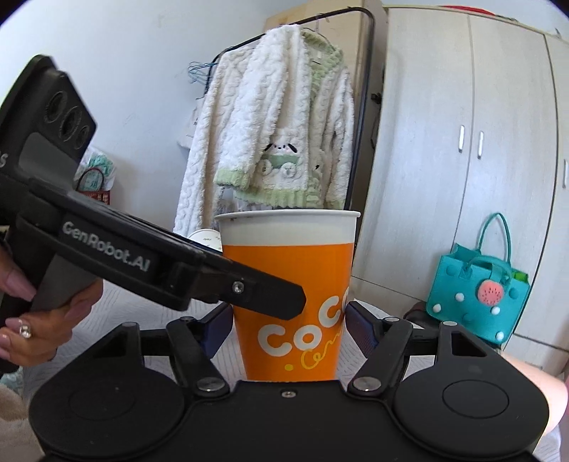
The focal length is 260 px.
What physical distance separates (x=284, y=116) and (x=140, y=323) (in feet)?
2.229

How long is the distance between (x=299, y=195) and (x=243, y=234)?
679 millimetres

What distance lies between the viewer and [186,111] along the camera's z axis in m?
1.265

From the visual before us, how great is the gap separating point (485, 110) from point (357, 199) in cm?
63.2

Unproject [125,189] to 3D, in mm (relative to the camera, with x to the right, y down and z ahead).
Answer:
(-838, -301, 1167)

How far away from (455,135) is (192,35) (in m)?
1.439

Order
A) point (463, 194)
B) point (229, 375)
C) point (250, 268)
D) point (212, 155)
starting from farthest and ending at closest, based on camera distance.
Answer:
1. point (212, 155)
2. point (463, 194)
3. point (229, 375)
4. point (250, 268)

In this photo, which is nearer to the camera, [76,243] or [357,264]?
[76,243]

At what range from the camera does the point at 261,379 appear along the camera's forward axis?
119mm

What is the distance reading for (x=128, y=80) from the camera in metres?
0.968

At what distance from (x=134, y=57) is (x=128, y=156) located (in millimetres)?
548

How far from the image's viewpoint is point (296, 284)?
103mm

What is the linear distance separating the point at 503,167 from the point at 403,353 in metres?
0.922

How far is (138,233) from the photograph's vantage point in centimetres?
6.8

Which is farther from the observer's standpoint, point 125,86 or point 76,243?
point 125,86

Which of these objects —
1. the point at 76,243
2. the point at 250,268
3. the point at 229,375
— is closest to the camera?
the point at 76,243

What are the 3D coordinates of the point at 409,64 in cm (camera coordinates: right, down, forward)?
(45.9, -68.7, 73.4)

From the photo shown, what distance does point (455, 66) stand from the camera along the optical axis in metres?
0.636

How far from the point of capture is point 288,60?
0.656 meters

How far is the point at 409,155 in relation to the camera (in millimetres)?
818

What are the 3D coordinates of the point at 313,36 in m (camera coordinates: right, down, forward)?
(0.089, -0.721, 0.687)

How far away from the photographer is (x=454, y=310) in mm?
628
